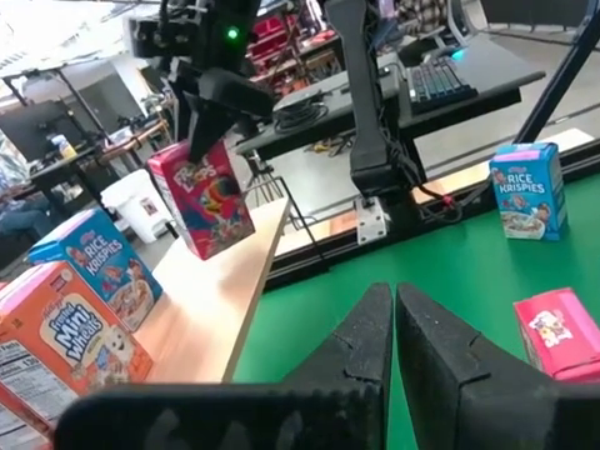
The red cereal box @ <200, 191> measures 0.077 meters across.
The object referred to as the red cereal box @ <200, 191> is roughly 0.133 meters long.
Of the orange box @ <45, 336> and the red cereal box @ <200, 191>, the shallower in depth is the orange box.
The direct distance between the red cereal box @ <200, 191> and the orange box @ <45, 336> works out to 0.210 meters.
